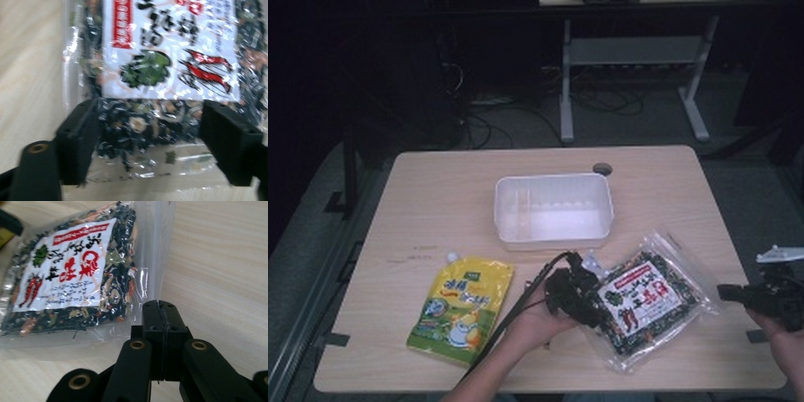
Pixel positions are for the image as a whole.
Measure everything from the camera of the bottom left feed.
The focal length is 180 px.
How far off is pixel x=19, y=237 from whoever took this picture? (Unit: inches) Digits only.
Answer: 11.2
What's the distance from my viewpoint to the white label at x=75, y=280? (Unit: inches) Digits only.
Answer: 7.5
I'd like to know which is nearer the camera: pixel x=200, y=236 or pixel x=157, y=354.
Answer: pixel x=157, y=354
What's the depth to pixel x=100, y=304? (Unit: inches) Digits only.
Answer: 6.8
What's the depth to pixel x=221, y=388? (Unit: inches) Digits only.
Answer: 1.9
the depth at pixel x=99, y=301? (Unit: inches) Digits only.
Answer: 6.8
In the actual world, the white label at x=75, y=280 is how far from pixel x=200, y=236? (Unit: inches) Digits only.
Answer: 5.7
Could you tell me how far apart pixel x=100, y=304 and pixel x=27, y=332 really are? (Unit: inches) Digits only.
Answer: 3.5
